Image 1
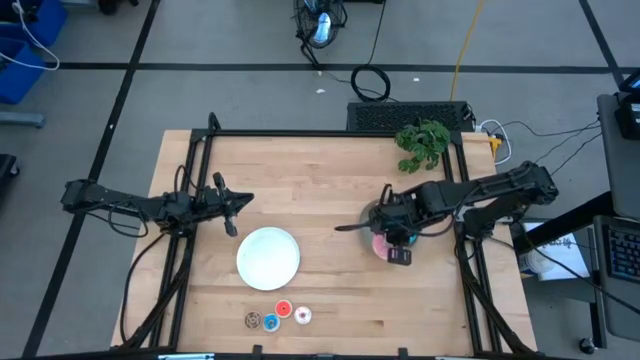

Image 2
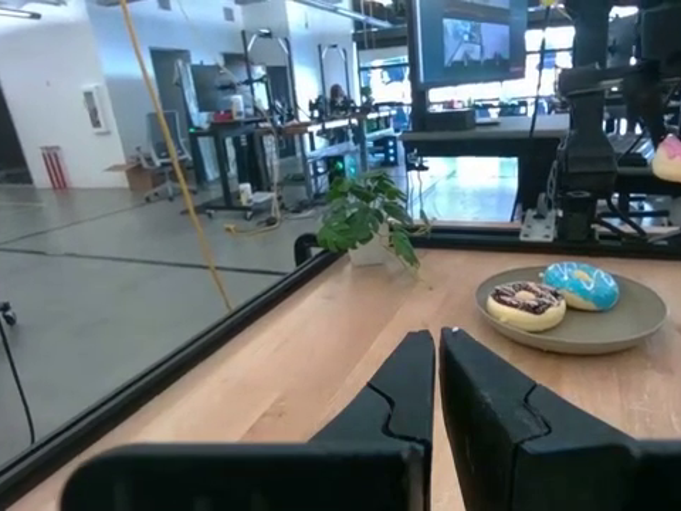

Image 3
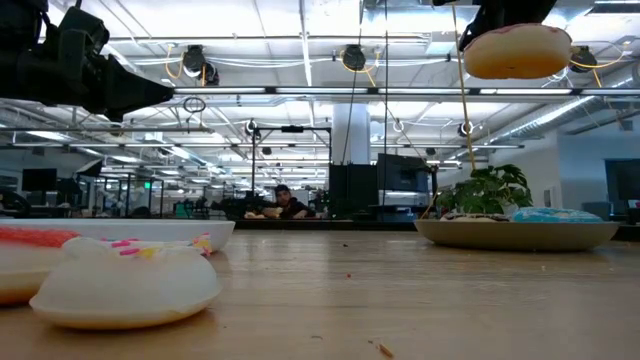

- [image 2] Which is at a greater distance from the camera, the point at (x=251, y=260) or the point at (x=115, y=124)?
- the point at (x=115, y=124)
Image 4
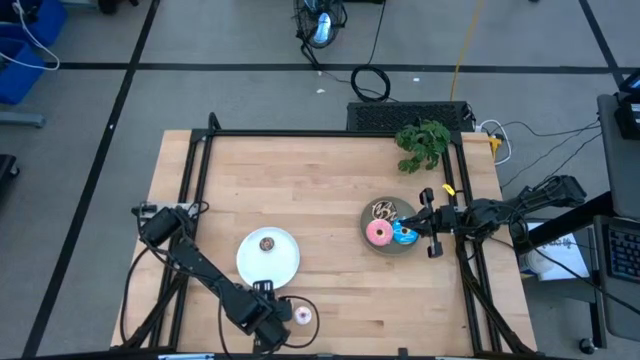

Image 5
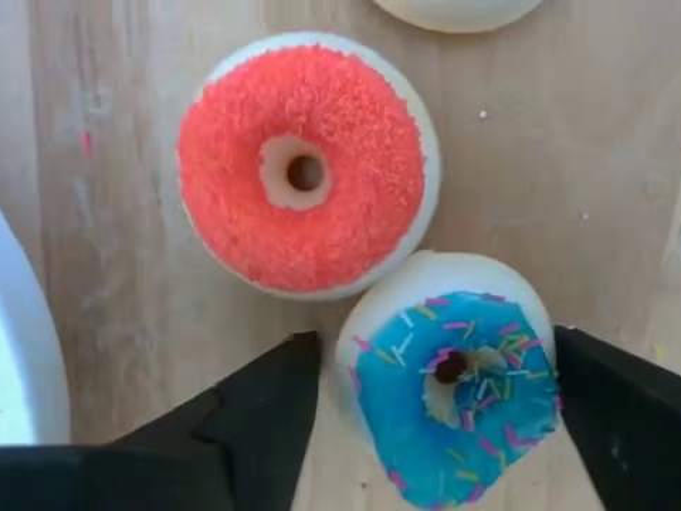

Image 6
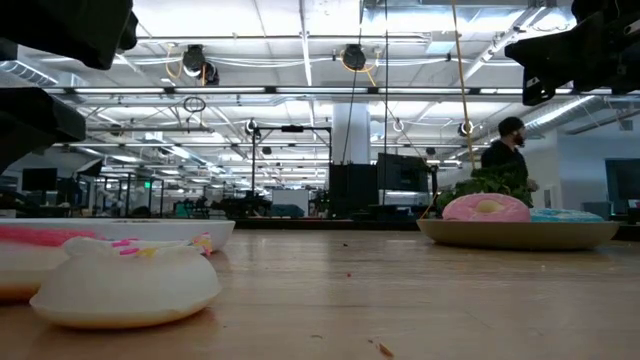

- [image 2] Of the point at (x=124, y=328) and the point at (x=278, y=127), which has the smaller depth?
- the point at (x=124, y=328)
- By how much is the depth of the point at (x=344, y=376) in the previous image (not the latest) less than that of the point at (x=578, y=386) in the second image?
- 0.28 m
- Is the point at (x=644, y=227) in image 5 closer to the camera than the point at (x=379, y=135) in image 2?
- yes
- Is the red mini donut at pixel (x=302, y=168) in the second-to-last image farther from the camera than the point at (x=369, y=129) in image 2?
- no
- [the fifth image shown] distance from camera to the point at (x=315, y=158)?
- 0.09 m
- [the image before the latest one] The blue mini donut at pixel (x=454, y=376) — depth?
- 0.10 m
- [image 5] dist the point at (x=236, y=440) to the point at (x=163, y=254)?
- 0.06 m
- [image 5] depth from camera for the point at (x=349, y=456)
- 0.12 m
